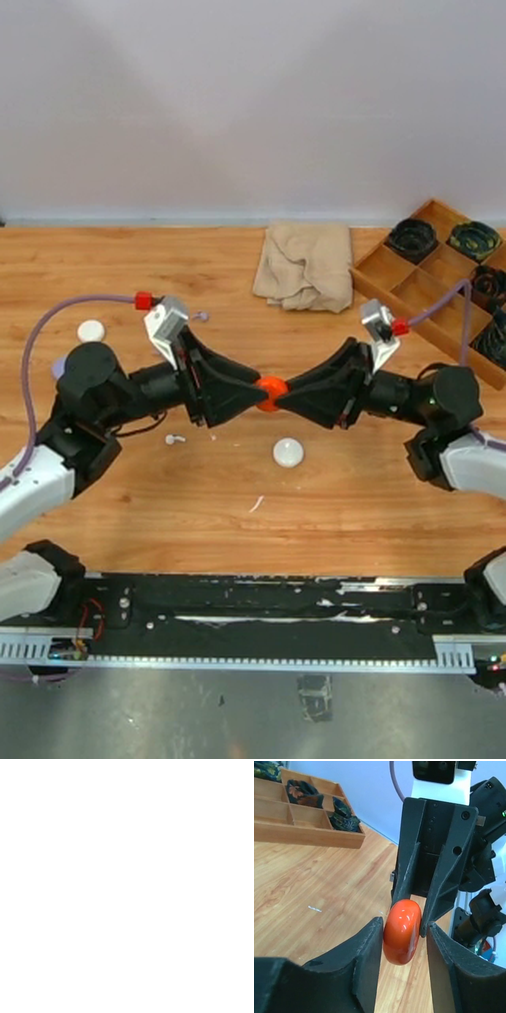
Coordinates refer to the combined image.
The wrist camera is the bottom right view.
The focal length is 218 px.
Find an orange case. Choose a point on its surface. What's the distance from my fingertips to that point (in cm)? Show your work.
Where the fingertips would meet: pixel (403, 922), depth ≈ 14.9 cm
Orange case: pixel (402, 931), depth ≈ 14.3 cm
Ahead = object depth - fingertip depth = 14.3 - 14.9 = -0.6 cm
Right of the fingertips ≈ -0.1 cm
Down from the fingertips ≈ 0.5 cm
Distance = √(ahead² + right² + down²) = √((-0.6)² + (-0.1)² + 0.5²) = 0.8 cm
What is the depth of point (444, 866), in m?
0.188
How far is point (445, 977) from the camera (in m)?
0.074
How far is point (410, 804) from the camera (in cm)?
20.4
